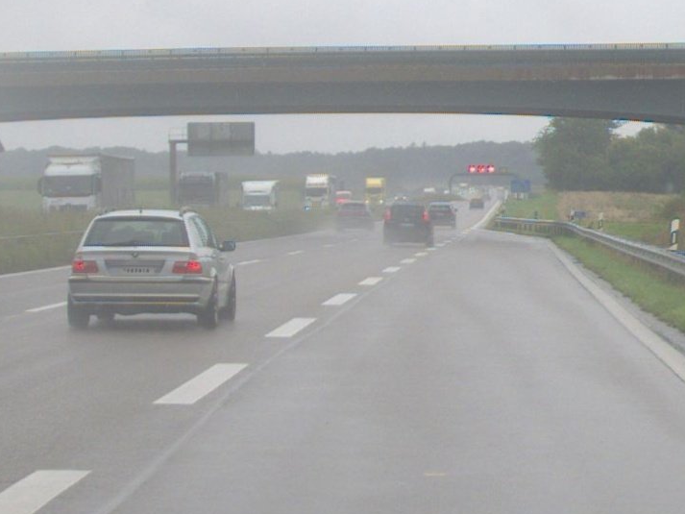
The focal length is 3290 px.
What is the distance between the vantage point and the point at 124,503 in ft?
55.2

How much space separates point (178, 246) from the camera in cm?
3710

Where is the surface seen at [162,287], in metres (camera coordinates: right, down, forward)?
(-2.01, 0.34, 36.98)

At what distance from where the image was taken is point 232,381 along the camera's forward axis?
27.3m

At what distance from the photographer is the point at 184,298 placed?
121 feet

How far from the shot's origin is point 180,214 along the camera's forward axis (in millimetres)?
37302

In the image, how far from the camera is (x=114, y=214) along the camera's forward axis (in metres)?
37.3

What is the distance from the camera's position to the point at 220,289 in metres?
37.1

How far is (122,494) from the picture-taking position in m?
17.0

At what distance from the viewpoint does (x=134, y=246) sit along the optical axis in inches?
1461
